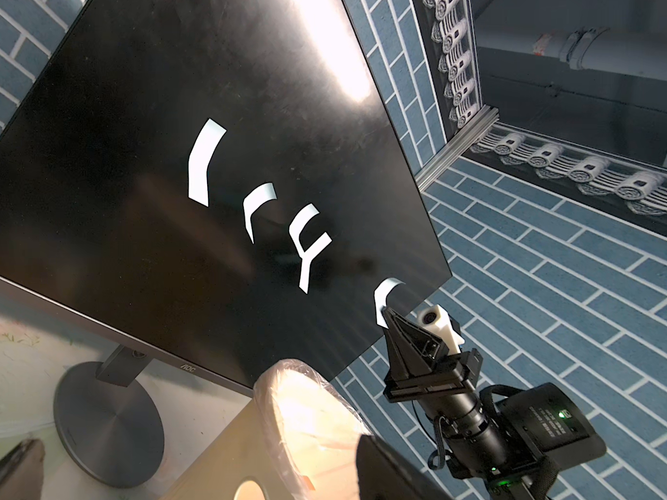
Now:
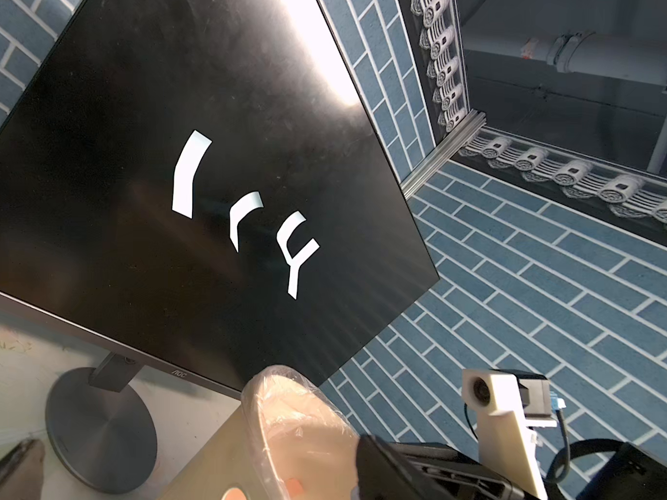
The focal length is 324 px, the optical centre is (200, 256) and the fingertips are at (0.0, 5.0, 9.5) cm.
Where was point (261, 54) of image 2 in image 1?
[278, 41]
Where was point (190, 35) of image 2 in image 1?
[207, 20]
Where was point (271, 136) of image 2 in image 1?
[286, 126]
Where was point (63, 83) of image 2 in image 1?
[77, 69]
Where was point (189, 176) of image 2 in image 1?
[204, 165]
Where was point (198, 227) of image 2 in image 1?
[210, 218]
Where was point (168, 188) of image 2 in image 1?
[182, 177]
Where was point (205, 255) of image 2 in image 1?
[216, 247]
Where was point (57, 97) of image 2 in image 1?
[71, 83]
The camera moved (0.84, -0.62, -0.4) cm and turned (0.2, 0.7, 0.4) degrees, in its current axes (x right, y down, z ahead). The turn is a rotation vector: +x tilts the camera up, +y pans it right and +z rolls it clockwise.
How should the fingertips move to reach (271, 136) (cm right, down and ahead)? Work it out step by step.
Match in image 1: (286, 126)
Lens distortion: small
Without the rotation = (286, 126) rotated by (-0.2, -0.7, -0.4) degrees = (281, 127)
Shift in x = 281 - 271 = 10 px
Pixels from centre = 281 - 200 = 81 px
Depth = (focal length * move right - pixels from centre * move ahead) / shift = (324 * 0.84 - 81 * (-0.4)) / 10 = (272.16 - (-32.4)) / 10 = 304.56 / 10 = 30.5 cm
Right of the camera ≈ 6.7 cm
Down from the camera ≈ -10.5 cm
From the fingertips = (right, down, depth) - fingertips = (6.7, -10.5, 30.5) - (0.0, 5.0, 9.5) = (6.7, -15.5, 21.0) cm
If I closed now, would that point be between the fingertips? no
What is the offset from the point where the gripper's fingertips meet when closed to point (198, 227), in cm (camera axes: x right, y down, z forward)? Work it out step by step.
Match in image 1: (210, 218)
Lens distortion: small
Without the rotation = (210, 218) rotated by (-0.2, -0.7, -0.4) degrees = (206, 219)
Shift in x = 206 - 198 = 8 px, too small to triangulate
Depth ≈ 32.8 cm
Right of the camera ≈ -0.2 cm
Down from the camera ≈ -2.7 cm
From the fingertips = (right, down, depth) - fingertips = (-0.2, -2.7, 32.8) - (0.0, 5.0, 9.5) = (-0.2, -7.7, 23.3) cm
If I closed now, would that point be between the fingertips? no
